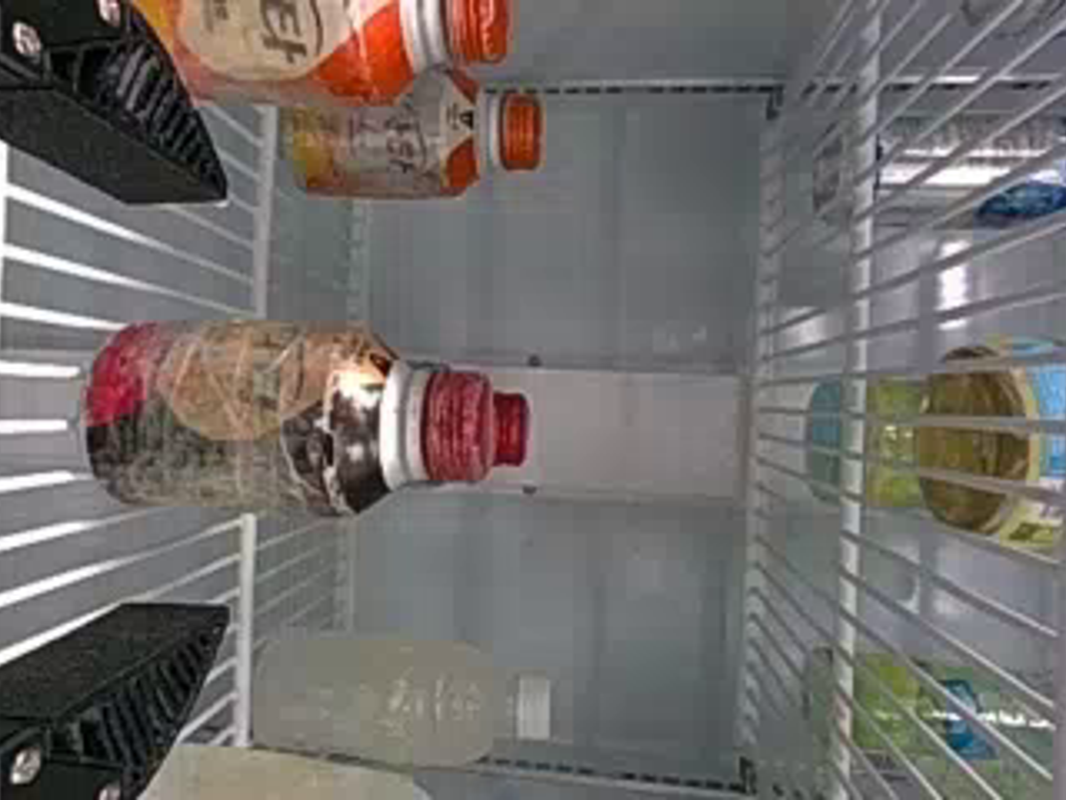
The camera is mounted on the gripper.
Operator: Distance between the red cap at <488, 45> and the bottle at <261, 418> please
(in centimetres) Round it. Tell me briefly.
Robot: About 14 cm, straight-line.
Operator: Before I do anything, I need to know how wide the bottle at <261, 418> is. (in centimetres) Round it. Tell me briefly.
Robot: About 6 cm across.
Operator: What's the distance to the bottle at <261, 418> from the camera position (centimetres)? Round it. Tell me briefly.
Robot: Somewhere near 22 cm.
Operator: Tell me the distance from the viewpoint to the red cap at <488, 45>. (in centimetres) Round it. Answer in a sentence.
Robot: It's about 24 cm away.
